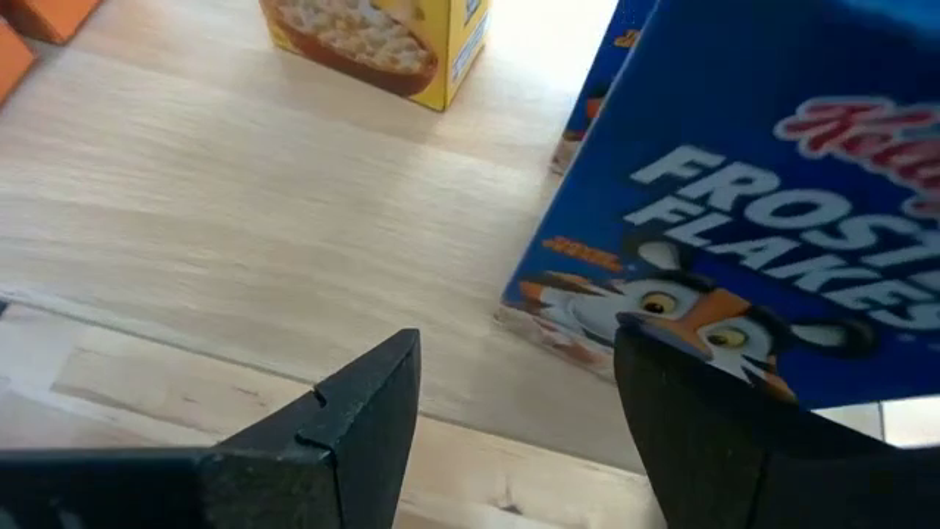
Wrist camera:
Determine which of the orange box @ (18,58) and the cereal box @ (683,185) is closer to the gripper's fingertips and name it.
The cereal box.
In the photo, is the cereal box @ (683,185) further right or further left than the yellow box @ (400,43)?
Right.
In screen terms, is the yellow box @ (400,43) up or down from the cereal box @ (683,185)?
Up.
Tell me whether the cereal box @ (683,185) has to head closer to the camera or farther from the camera to reach the yellow box @ (400,43).
Farther.
